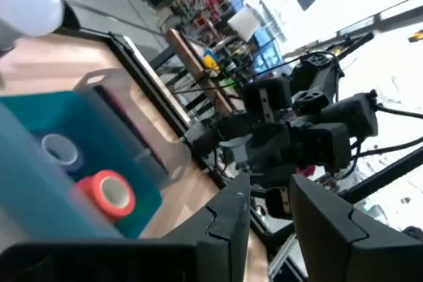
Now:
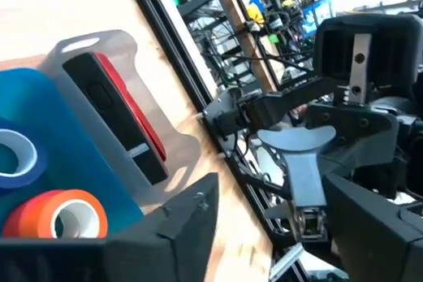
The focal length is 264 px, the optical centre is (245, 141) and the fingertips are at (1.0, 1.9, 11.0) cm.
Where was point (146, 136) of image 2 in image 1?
[149, 144]
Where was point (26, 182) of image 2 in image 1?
[76, 167]
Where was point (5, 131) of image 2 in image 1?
[56, 135]
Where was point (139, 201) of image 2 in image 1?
[159, 188]
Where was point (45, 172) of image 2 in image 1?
[85, 163]
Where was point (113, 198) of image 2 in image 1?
[140, 184]
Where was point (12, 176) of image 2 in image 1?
[68, 164]
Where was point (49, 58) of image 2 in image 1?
[79, 86]
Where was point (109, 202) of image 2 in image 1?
[136, 186]
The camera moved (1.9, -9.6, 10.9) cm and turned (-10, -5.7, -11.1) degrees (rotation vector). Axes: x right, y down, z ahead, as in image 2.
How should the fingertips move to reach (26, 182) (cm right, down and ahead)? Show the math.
Same point in image 1: (76, 167)
Lens distortion: small
With the camera's turn undone = (76, 167) rotated by (10, 5.7, 11.1) degrees = (112, 92)
Parallax in y = 92 - 182 = -90 px
Pixels from centre = 92 - 141 = -49 px
Depth = (focal length * move down - pixels from centre * move ahead) / parallax = (264 * (-9.6) - (-49) * 10.9) / (-90) = (-2534.4 - (-534.1)) / (-90) = -2000.3 / (-90) = 22.2 cm
Right of the camera ≈ -18.7 cm
Down from the camera ≈ 3.5 cm
Offset = (right, down, depth) - fingertips = (-18.7, 3.5, 22.2) - (1.0, 1.9, 11.0) = (-19.7, 1.6, 11.2) cm
Would the fingertips close on that exact spot? no
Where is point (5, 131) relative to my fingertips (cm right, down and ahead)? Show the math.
Same point in image 1: (56, 135)
Lens distortion: small
With the camera's turn undone = (56, 135) rotated by (10, 5.7, 11.1) degrees = (97, 57)
Parallax in x = 97 - 5 = 92 px
Pixels from centre = 97 - 245 = -148 px
Depth = (focal length * move right - pixels from centre * move ahead) / parallax = (264 * 1.9 - (-148) * 10.9) / 92 = (501.6 - (-1613.2)) / 92 = 2114.8 / 92 = 23.0 cm
Right of the camera ≈ -21.3 cm
Down from the camera ≈ -0.9 cm
Offset = (right, down, depth) - fingertips = (-21.3, -0.9, 23.0) - (1.0, 1.9, 11.0) = (-22.3, -2.8, 12.0) cm
Would the fingertips close on that exact spot? no
